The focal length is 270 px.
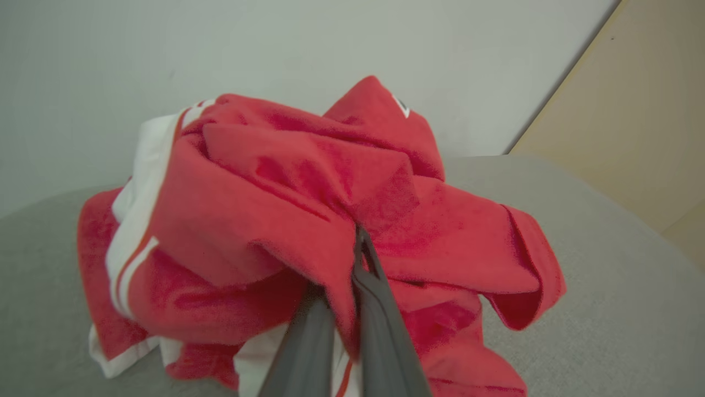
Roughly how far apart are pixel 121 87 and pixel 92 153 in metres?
0.114

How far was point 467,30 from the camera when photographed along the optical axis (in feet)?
1.762

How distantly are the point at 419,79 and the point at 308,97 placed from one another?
253 mm

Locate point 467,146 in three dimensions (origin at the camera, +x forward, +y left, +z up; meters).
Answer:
(0.846, -0.363, 0.230)

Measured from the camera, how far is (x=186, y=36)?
0.339m

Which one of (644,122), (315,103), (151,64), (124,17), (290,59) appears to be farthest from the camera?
(644,122)

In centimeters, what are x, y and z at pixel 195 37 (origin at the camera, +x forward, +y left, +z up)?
(34.5, 20.5, 23.9)

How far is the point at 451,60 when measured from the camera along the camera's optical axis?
573 millimetres

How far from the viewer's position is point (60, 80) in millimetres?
303

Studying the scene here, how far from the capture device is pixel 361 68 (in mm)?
490

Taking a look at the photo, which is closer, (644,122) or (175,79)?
(175,79)

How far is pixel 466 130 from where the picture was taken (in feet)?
2.577

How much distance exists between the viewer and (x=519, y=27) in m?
0.594

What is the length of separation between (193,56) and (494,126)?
0.819 meters

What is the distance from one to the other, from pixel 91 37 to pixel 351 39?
349 mm

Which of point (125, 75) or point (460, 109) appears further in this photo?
point (460, 109)

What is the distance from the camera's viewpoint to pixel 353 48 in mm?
456
